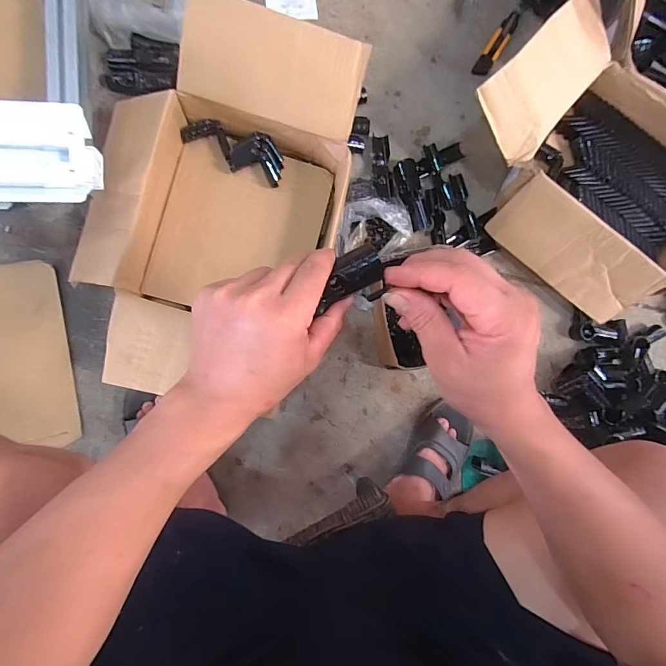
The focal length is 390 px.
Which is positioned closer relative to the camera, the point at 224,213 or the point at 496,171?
the point at 224,213

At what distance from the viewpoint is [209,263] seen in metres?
0.662

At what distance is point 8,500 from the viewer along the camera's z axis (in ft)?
0.912

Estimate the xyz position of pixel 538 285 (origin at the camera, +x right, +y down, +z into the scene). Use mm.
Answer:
(411, -96, 773)

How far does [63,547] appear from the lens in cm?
23.5

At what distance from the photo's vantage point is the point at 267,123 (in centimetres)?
63.6

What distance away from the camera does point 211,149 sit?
26.64 inches

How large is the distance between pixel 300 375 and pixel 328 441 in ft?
1.542

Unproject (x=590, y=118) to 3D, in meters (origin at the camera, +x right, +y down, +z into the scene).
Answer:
(0.501, -0.417, 0.754)

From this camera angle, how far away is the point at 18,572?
0.763ft

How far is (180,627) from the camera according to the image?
1.145 feet

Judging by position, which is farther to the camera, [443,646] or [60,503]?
[443,646]

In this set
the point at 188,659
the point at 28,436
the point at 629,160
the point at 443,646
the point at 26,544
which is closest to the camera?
the point at 26,544

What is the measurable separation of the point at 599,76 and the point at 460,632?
92.7 cm

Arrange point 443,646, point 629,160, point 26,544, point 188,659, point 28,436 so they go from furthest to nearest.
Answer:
point 629,160
point 28,436
point 443,646
point 188,659
point 26,544

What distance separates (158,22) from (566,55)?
2.270 ft

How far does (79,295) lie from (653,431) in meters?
1.039

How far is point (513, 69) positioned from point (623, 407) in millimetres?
609

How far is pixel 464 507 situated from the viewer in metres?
0.506

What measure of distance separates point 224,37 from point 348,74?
186 mm

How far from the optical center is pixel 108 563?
24.3 centimetres

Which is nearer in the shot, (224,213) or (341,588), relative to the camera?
(341,588)

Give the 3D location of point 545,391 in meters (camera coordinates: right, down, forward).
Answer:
(0.420, 0.115, 0.765)
